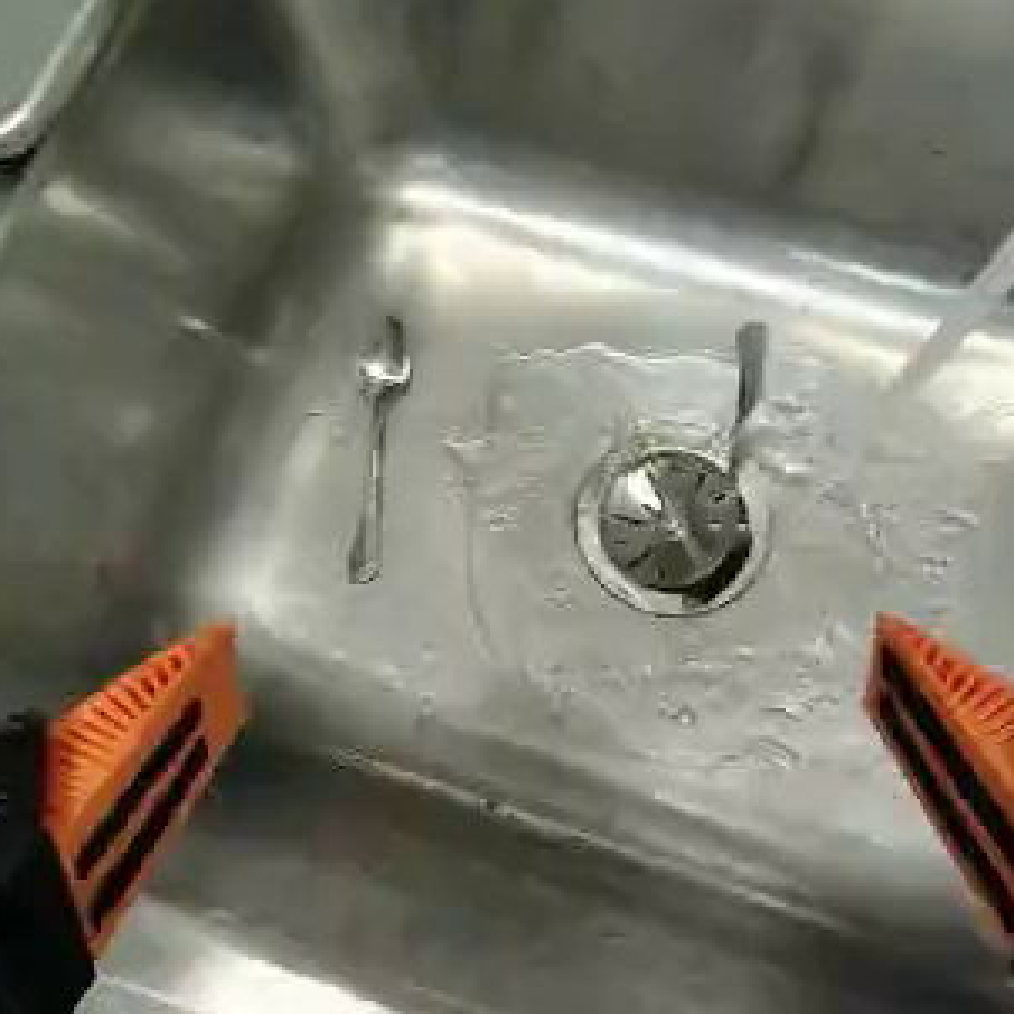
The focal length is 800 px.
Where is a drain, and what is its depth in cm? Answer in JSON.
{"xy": [669, 532], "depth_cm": 46.7}
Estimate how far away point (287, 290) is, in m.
0.448
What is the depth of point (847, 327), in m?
0.481
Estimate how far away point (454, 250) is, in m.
0.495
